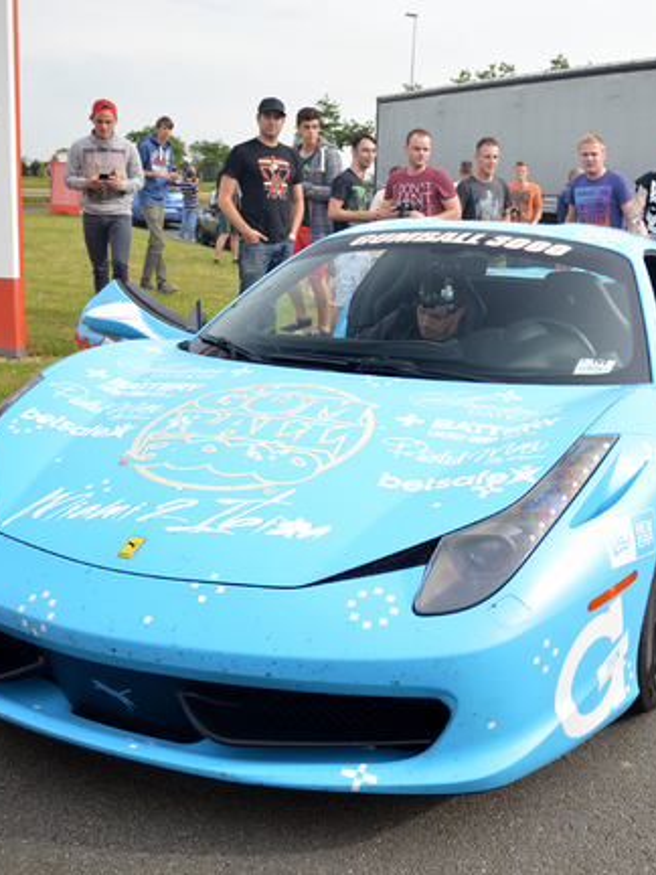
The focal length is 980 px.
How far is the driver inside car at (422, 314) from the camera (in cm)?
337.1
